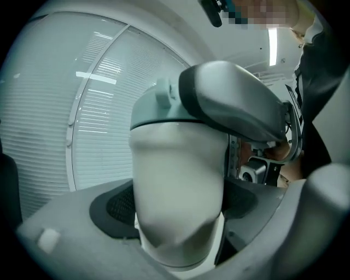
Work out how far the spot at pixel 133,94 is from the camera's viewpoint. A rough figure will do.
Around 48cm
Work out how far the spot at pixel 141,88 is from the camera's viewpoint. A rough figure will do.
Around 52cm
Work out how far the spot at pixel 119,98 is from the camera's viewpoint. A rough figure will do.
Around 42cm
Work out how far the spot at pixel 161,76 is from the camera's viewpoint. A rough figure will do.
Around 67cm
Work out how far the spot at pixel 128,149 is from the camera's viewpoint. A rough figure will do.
Around 45cm
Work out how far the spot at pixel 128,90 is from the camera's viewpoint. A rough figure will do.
Around 46cm
